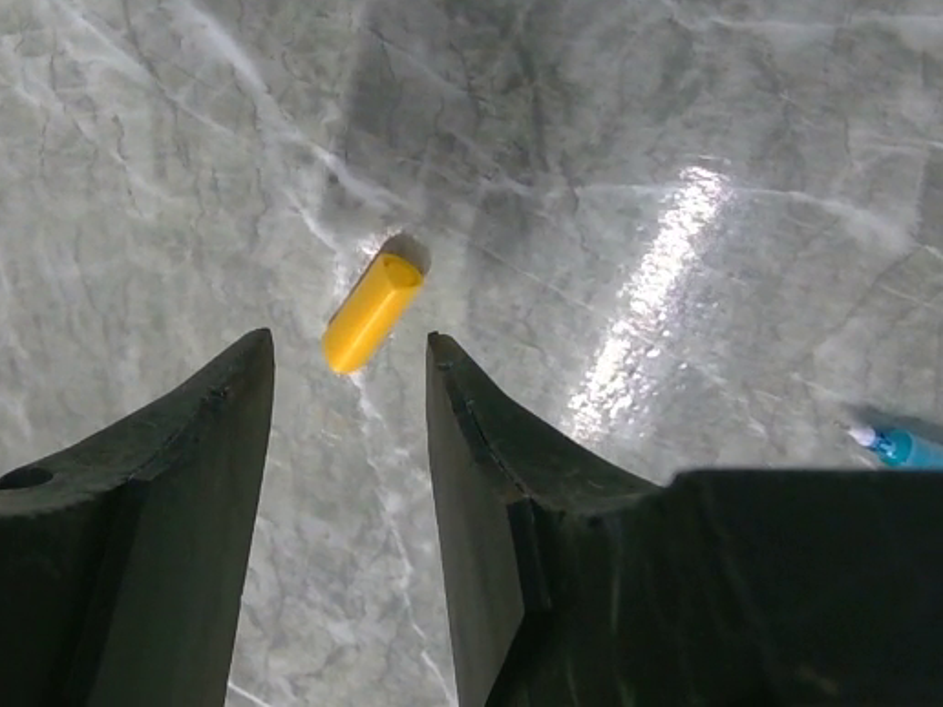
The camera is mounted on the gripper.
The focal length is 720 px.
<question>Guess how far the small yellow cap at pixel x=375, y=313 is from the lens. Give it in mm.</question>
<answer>165</answer>
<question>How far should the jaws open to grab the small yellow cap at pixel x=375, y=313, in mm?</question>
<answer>13</answer>
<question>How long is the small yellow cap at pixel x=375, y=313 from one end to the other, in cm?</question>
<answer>3.2</answer>
